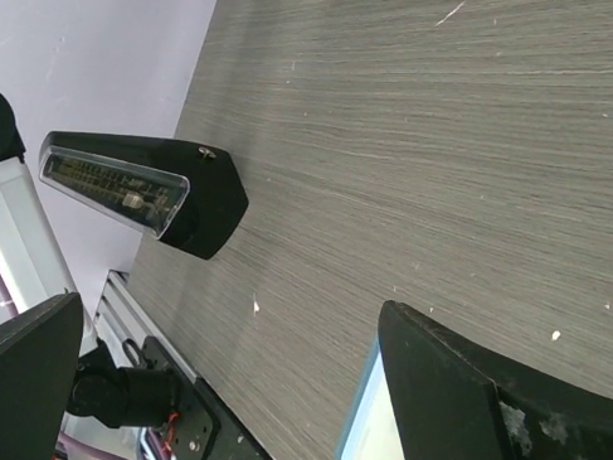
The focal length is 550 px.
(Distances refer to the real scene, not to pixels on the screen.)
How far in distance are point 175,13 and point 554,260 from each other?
0.643 metres

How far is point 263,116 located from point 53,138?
21.5 cm

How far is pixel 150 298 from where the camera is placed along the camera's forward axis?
2.308 feet

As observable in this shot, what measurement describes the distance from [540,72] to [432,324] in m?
0.278

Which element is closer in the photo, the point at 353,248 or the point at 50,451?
the point at 50,451

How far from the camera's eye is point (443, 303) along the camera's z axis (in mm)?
361

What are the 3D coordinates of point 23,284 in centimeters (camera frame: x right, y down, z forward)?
(-24.4, 4.6, 44.0)

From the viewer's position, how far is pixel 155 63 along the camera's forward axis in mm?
770

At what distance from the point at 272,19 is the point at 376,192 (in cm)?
29.2

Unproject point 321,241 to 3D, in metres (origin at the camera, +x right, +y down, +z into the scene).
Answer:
(0.011, 0.010, 0.465)

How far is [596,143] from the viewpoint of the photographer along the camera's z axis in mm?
314

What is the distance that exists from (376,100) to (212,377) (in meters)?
0.312

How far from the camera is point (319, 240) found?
0.469 m

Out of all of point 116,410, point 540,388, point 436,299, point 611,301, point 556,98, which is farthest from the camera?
point 116,410

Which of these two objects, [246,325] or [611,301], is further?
[246,325]

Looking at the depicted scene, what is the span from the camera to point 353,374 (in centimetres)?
40.4

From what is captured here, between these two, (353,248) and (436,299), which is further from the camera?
(353,248)

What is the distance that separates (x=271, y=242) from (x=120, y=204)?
0.157m

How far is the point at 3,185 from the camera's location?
41.9cm

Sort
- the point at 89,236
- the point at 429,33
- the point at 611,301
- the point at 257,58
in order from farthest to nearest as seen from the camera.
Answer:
the point at 89,236, the point at 257,58, the point at 429,33, the point at 611,301

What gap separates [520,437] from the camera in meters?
0.079

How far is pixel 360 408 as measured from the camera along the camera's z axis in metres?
0.378

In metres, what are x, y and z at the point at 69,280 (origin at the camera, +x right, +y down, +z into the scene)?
(-0.214, 0.045, 0.468)
